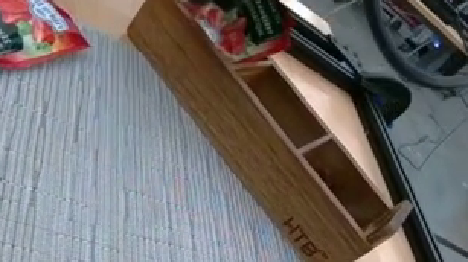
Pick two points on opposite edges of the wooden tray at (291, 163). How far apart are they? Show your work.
Physical size: about 23.7 cm
Opposite edges: (141, 9), (371, 247)
Apparent size = sqrt((371 - 141)^2 + (247 - 9)^2) = 331 px
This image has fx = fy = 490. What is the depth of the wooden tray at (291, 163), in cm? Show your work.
Depth = focal length * physical size / apparent size = 490 * 23.7 / 331 = 35.1 cm
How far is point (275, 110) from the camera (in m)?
0.403
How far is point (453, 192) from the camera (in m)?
3.446
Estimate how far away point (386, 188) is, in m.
0.529
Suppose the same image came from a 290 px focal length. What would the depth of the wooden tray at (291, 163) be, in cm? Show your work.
Depth = focal length * physical size / apparent size = 290 * 23.7 / 331 = 20.8 cm
